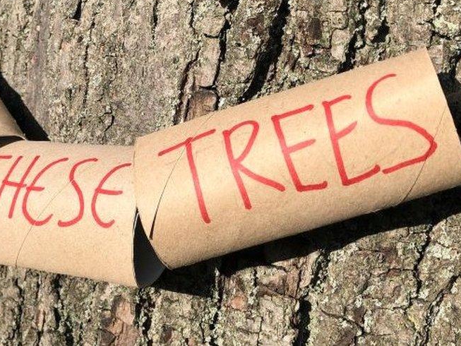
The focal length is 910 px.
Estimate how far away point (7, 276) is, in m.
0.382
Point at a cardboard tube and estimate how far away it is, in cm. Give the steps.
Pixel: (298, 160)
Endpoints: (140, 208), (447, 115)
Span in pixels = √((447 - 140)² + (208 - 115)²) = 321 px
True span ≈ 10.3 cm
Distance = focal length × true span / span in pixels = 910 × 10.3 / 321 = 29.2 cm
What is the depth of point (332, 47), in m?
0.320
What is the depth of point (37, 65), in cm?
38.7
